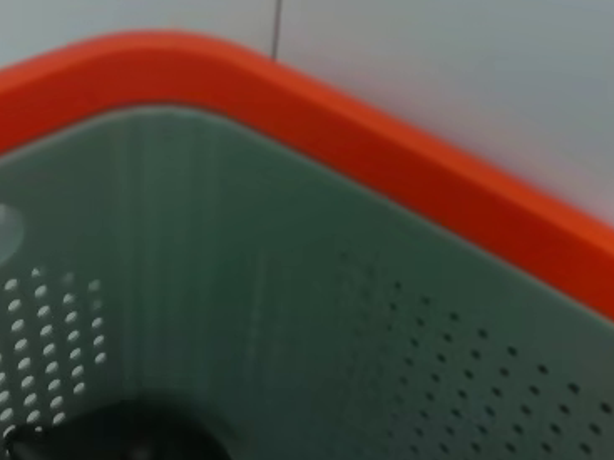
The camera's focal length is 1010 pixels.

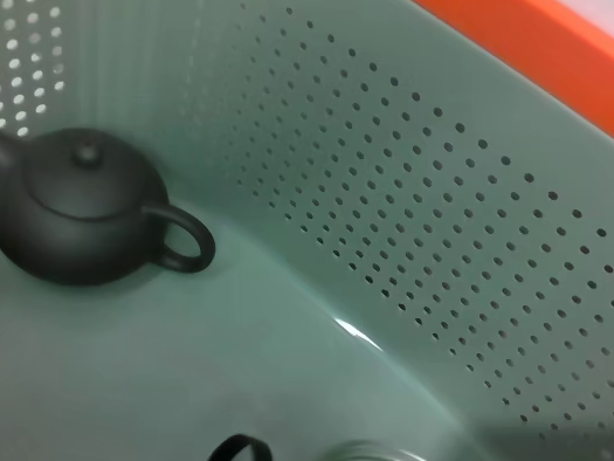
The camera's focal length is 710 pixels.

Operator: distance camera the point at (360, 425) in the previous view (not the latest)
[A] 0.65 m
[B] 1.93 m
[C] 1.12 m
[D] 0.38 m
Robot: D
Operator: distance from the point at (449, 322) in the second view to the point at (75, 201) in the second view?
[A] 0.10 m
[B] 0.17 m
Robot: B
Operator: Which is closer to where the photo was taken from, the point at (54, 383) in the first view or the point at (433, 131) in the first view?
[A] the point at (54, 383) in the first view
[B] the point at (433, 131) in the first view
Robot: B
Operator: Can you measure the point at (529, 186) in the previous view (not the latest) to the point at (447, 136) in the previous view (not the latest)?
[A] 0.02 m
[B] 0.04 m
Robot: B
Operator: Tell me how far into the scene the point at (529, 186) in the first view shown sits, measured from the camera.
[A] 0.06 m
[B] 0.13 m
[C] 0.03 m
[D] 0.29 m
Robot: D
